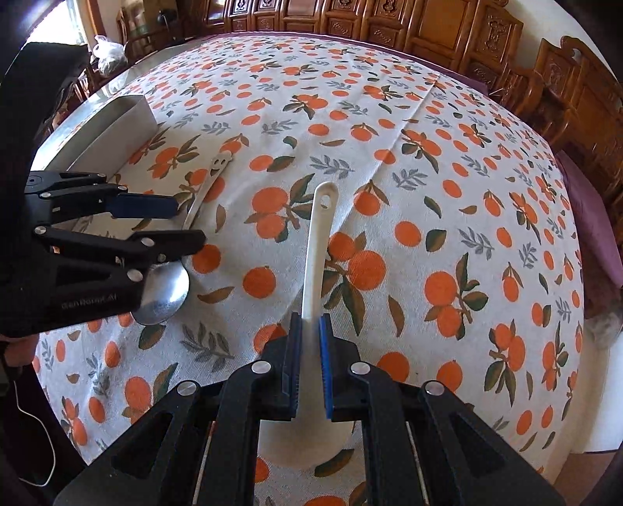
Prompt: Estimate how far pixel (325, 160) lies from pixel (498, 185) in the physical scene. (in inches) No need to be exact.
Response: Just about 8 in.

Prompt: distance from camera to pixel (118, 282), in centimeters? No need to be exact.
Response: 7 cm.

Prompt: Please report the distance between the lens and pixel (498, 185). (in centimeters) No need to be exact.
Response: 19 cm.

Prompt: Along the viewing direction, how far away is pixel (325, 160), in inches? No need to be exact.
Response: 8 in or so.

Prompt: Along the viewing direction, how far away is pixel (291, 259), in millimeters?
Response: It's 154 mm away.

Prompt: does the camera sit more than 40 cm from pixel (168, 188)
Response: no

